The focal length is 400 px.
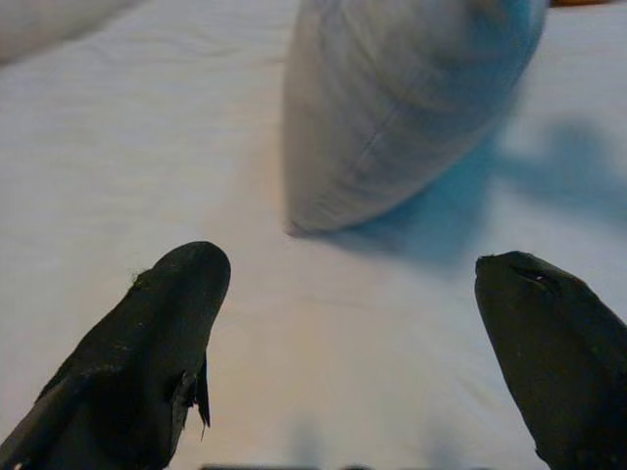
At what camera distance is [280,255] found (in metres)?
0.378

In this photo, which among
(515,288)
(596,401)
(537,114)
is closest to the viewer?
(596,401)

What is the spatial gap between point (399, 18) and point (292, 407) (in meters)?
0.259

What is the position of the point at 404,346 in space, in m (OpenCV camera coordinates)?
(0.065, 0.081, 0.302)

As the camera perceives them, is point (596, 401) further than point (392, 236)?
No

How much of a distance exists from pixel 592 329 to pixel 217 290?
0.245ft

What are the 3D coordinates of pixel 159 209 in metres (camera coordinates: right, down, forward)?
(-0.182, -0.034, 0.459)

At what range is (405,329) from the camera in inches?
12.17

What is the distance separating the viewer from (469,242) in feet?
1.115

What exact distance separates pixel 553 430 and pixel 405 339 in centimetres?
23.8

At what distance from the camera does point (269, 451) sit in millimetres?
278

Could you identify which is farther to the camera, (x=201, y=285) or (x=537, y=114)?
(x=537, y=114)

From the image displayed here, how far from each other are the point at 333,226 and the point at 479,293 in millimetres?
269

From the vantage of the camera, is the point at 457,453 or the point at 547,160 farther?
the point at 547,160

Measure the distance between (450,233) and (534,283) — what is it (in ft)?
0.914

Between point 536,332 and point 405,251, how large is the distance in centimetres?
27.2

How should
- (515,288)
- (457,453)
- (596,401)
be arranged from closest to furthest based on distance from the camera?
(596,401)
(515,288)
(457,453)

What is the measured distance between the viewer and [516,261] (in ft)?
0.288

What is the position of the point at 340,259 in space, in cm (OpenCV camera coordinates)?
(2.0, 1.9, 35.8)

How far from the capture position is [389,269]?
34.1 centimetres

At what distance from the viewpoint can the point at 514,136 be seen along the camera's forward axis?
409mm

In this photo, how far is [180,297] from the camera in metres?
0.075

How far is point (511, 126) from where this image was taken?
41.9 cm
